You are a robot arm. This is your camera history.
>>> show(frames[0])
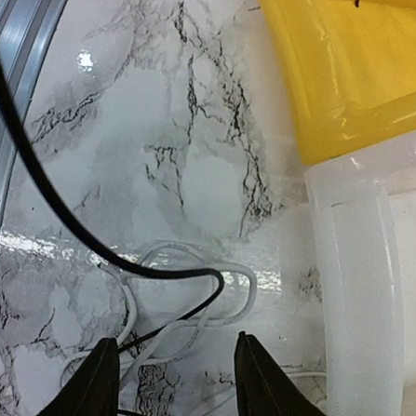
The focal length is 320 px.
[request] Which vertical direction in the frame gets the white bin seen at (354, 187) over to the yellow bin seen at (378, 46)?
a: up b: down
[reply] a
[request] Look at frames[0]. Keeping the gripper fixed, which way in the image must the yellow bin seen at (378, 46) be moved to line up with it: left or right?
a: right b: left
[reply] b
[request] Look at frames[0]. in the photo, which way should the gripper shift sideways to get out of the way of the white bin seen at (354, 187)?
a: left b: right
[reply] a
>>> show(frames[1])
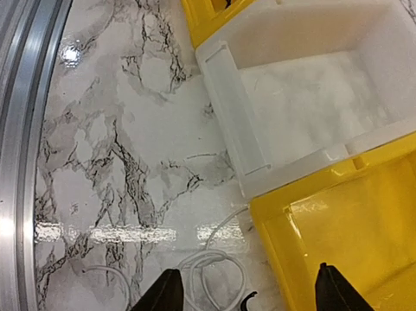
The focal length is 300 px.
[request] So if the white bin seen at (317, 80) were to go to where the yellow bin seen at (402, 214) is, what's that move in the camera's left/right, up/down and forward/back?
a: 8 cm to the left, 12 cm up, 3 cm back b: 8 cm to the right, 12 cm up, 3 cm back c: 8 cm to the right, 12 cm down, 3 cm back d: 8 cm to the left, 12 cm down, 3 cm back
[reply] c
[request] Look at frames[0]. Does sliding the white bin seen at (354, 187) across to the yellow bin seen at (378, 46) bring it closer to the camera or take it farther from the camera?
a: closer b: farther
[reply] b
